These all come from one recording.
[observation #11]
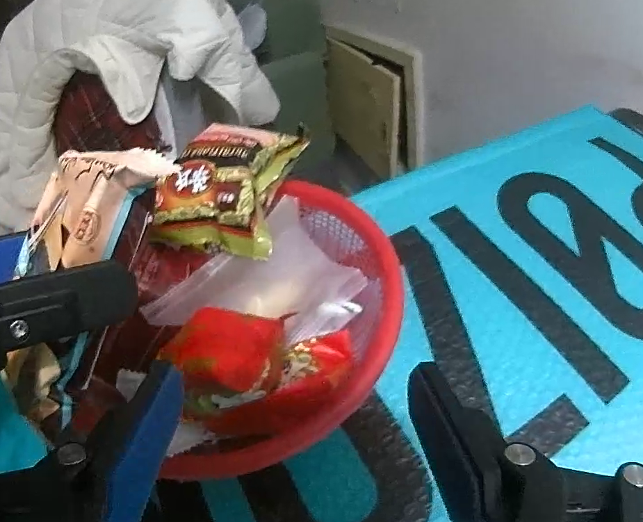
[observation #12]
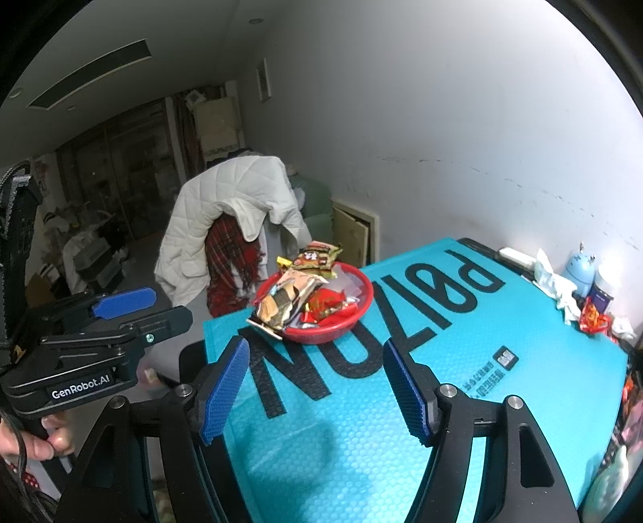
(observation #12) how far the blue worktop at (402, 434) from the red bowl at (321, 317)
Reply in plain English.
The red bowl at (321, 317) lies at a distance from the blue worktop at (402, 434) of about 7 inches.
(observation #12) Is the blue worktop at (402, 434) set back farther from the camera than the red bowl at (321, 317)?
no
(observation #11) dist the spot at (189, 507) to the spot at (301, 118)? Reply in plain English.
The spot at (189, 507) and the spot at (301, 118) are 38 inches apart.
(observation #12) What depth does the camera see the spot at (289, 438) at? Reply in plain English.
The range from the camera to the spot at (289, 438) is 9 inches.
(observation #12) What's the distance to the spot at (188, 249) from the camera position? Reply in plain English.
The spot at (188, 249) sits 32 inches from the camera.
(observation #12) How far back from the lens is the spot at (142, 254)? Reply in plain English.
By my estimate, the spot at (142, 254) is 104 inches from the camera.
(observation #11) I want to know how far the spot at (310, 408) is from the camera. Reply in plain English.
The range from the camera to the spot at (310, 408) is 6 inches.
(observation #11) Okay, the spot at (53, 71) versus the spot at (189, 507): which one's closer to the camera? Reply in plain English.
Comparing the spot at (53, 71) and the spot at (189, 507), the smaller distance from the camera belongs to the spot at (189, 507).
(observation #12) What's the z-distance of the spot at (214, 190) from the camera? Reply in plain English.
The range from the camera to the spot at (214, 190) is 31 inches.
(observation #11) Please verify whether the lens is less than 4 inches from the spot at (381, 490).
no
